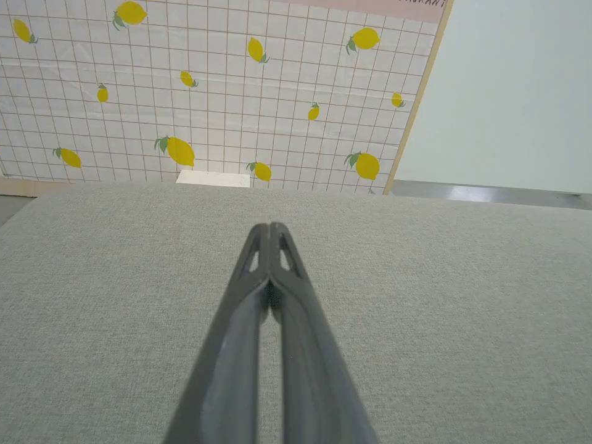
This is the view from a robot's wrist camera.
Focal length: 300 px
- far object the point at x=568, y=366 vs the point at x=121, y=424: the point at x=568, y=366
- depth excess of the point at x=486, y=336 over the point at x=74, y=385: 0.092m
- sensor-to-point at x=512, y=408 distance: 0.226m
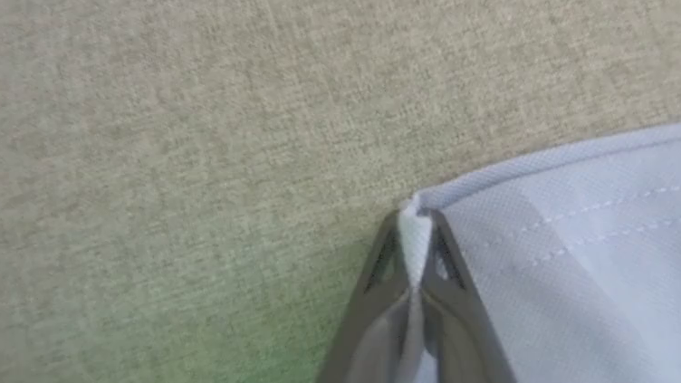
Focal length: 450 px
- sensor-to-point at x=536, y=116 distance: 0.106m
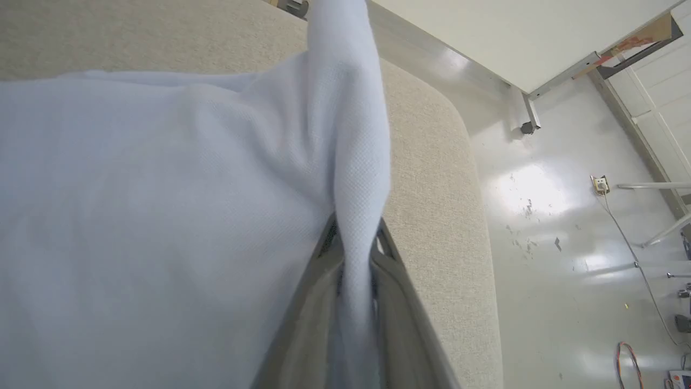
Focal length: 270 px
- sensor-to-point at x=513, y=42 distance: 1.023m
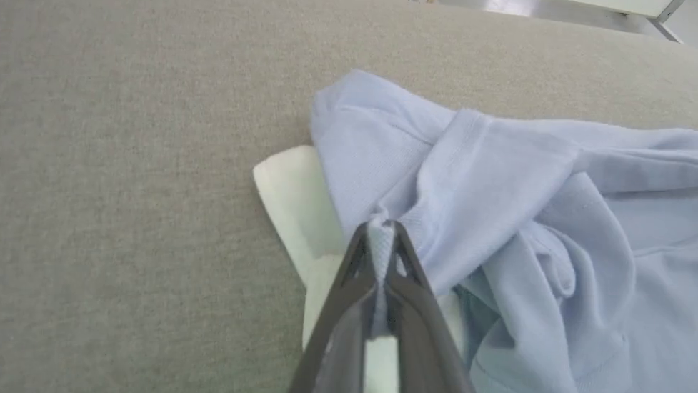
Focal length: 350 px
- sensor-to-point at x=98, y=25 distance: 0.231m
